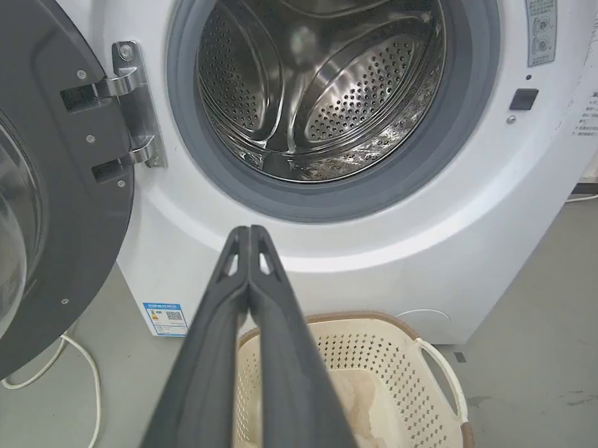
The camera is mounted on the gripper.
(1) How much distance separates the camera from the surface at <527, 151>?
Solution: 37.0 centimetres
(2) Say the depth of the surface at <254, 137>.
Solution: 46.0 centimetres
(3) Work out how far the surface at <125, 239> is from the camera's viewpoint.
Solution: 41.2 centimetres
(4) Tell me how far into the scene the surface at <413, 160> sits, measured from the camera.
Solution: 40.4 centimetres
